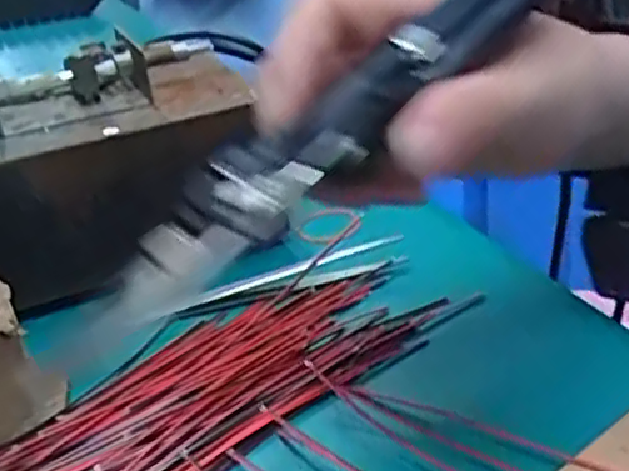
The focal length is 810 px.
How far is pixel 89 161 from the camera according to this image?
324 millimetres

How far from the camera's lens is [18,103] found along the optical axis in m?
0.361

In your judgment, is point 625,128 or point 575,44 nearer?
point 575,44

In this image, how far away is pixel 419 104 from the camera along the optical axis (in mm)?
206

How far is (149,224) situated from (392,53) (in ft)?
0.518

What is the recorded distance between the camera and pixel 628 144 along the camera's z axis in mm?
291

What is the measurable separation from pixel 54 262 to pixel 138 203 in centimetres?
4.2

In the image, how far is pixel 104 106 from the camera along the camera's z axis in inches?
13.99

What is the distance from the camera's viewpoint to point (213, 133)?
33.8 centimetres

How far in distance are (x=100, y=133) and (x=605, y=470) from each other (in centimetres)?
22.3

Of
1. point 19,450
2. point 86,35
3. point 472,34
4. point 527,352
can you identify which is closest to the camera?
point 472,34

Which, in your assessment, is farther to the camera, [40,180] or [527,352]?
[40,180]

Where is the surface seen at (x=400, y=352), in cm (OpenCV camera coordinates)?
(3.1, 4.2, 28.6)

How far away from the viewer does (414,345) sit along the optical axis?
0.947 feet

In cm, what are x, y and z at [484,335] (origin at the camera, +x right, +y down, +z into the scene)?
(6.1, 3.6, 28.9)

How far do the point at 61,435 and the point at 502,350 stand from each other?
14.9 cm

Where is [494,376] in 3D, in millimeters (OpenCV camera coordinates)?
(63, 49, 280)

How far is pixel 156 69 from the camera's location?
0.372m

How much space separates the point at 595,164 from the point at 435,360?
0.302 ft

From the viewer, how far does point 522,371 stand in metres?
0.280

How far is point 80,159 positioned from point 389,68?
6.11 inches

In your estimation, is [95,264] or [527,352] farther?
[95,264]

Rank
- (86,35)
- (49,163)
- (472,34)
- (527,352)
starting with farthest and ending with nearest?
(86,35), (49,163), (527,352), (472,34)
